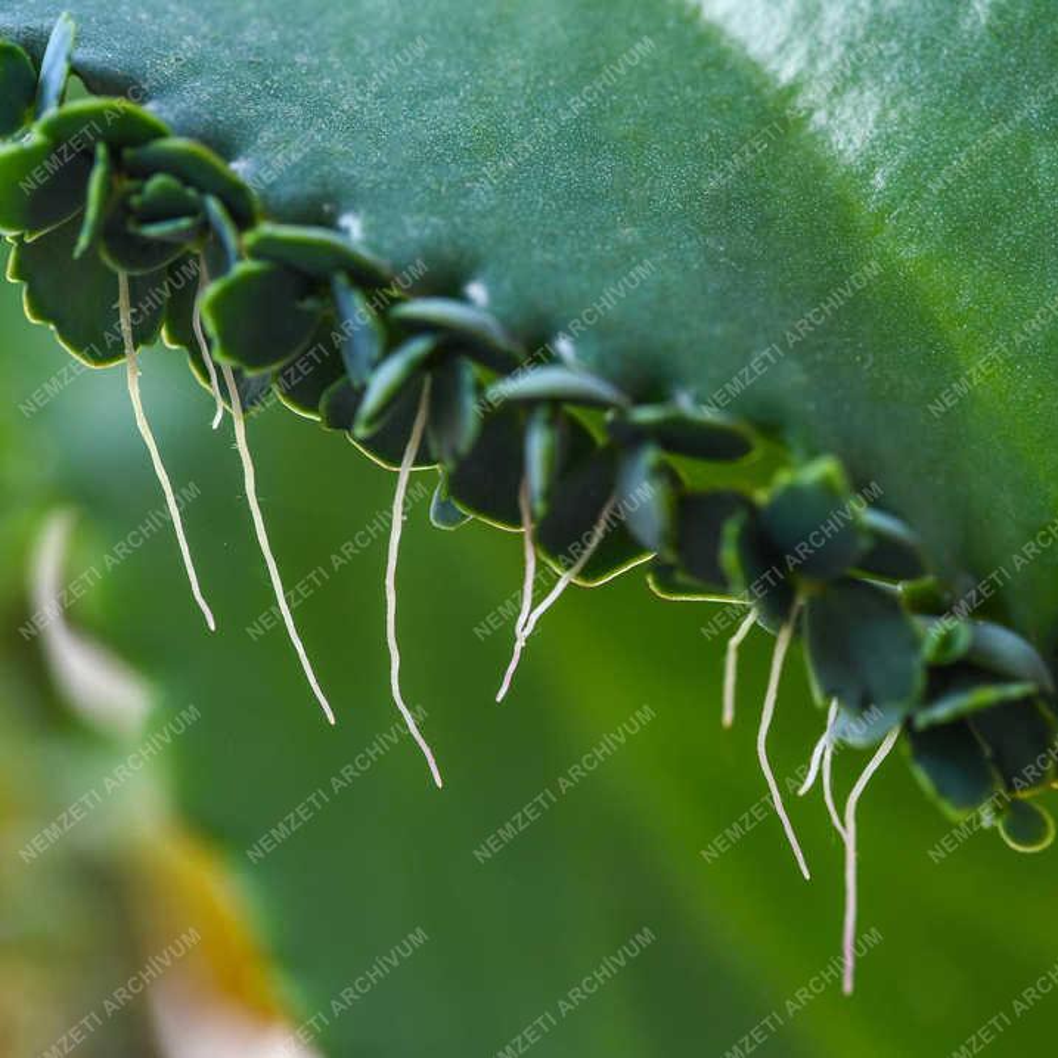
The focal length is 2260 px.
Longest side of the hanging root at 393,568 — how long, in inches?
0.7 inches

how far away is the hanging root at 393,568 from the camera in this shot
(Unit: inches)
4.1 inches

